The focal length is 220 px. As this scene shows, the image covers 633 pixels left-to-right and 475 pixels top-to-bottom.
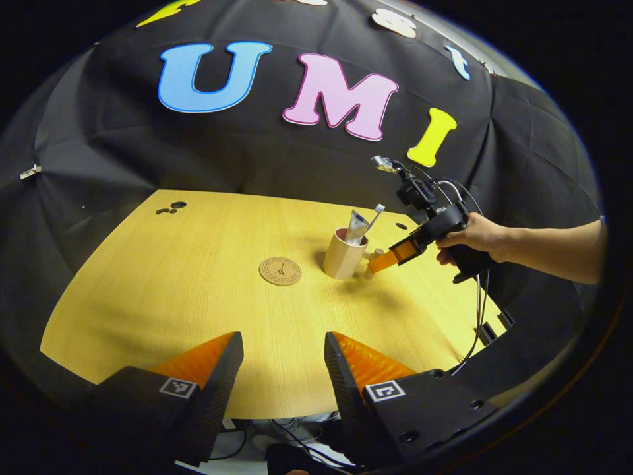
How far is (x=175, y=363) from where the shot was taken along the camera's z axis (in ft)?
0.256

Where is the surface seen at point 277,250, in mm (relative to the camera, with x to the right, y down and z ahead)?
(-87, 33, 469)

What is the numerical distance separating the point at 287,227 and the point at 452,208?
0.413m

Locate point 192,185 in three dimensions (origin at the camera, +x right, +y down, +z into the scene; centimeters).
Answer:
(-40.6, -20.1, 59.7)

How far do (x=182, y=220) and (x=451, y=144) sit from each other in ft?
3.127

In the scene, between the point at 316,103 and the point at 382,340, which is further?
the point at 316,103

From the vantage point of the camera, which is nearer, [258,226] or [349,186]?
[258,226]

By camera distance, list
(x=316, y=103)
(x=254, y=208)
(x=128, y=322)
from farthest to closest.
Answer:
(x=254, y=208)
(x=316, y=103)
(x=128, y=322)

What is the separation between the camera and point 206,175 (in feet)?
1.913

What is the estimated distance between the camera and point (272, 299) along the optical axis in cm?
34.0

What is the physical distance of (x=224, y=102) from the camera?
1.332 ft

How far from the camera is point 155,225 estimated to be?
414 mm

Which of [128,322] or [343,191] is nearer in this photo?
[128,322]

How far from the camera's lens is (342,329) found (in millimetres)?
322

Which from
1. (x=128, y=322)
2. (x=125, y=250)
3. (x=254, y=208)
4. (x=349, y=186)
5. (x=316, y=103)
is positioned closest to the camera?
(x=128, y=322)

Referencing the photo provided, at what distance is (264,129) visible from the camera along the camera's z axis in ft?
1.681

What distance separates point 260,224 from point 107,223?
1.714 feet

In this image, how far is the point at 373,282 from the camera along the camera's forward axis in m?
0.448

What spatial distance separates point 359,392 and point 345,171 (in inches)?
27.30

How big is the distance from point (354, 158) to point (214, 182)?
46.8 centimetres

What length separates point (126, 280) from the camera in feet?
0.842

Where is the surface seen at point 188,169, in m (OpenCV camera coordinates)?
(-0.393, -0.247, 0.544)

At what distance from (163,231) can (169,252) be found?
0.092m
